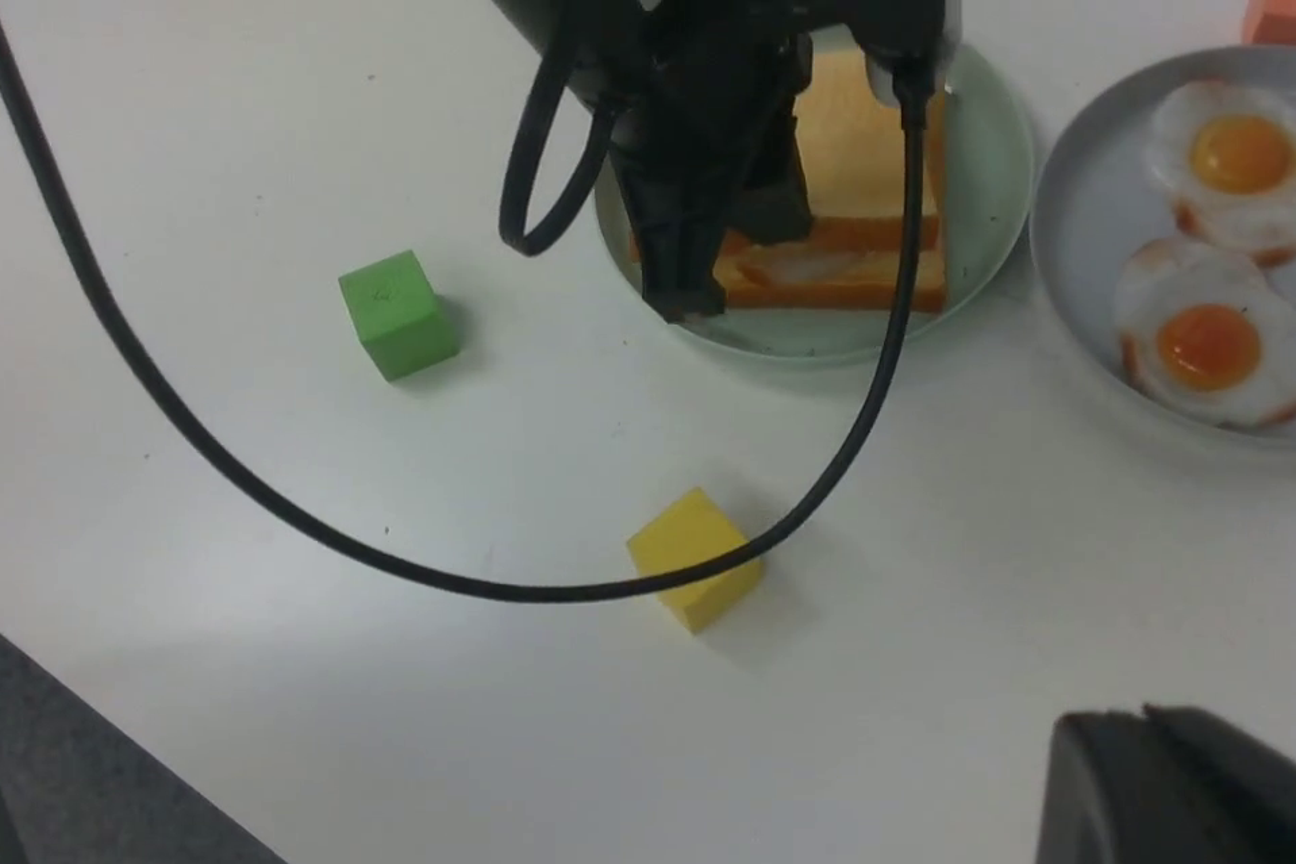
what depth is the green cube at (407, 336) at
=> 20.3 inches
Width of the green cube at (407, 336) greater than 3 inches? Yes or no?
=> no
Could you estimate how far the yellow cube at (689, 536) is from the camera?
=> 18.0 inches
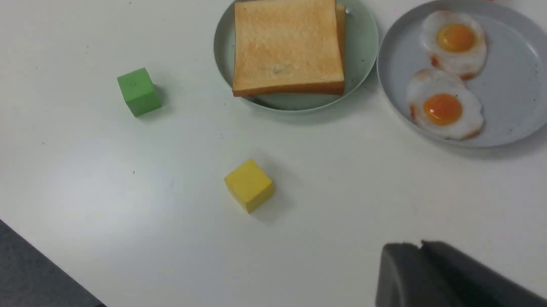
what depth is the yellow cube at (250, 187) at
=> 17.8 inches
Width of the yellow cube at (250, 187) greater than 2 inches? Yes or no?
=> no
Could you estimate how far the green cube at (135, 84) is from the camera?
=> 20.1 inches
